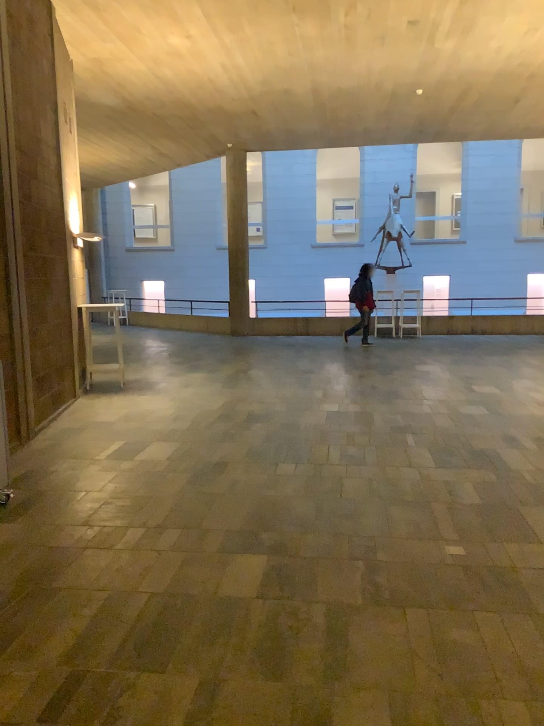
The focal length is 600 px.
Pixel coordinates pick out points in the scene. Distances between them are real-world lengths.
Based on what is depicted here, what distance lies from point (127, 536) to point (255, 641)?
131 cm

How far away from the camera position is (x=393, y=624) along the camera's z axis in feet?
8.69

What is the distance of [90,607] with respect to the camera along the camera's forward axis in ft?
9.27

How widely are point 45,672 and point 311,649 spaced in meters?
1.06

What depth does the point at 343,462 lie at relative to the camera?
4.93m

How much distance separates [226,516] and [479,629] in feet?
5.74

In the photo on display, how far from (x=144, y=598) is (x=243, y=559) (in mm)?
615

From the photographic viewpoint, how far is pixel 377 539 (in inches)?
139

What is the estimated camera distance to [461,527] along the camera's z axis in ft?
12.0

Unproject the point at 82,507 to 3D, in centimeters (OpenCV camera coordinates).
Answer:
(-126, 102, 402)

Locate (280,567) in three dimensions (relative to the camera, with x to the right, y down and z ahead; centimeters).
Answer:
(5, 113, 320)

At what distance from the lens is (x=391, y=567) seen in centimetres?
317

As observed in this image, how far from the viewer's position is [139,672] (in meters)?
2.35

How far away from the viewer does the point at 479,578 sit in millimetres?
3045

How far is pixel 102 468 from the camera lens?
4.82 meters

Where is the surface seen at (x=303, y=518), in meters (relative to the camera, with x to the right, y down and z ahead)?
(0.21, 1.04, 3.83)
